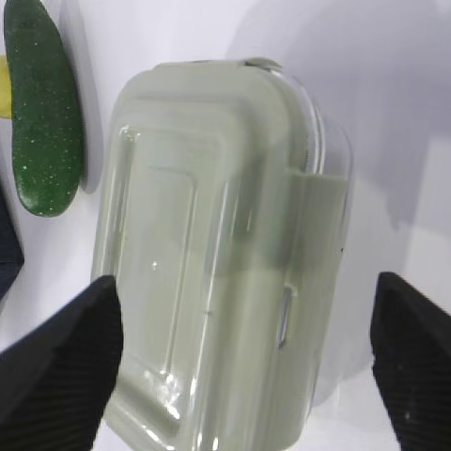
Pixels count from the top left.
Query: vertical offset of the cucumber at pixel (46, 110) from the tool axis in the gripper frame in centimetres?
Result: up: 0.7 cm
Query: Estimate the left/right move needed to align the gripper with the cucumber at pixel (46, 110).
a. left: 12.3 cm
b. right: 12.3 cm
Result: a
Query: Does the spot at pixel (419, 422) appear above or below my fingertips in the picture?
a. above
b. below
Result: b
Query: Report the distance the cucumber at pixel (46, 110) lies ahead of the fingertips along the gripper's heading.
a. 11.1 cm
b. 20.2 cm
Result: b
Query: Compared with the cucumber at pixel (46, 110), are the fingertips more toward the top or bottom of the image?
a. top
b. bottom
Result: b
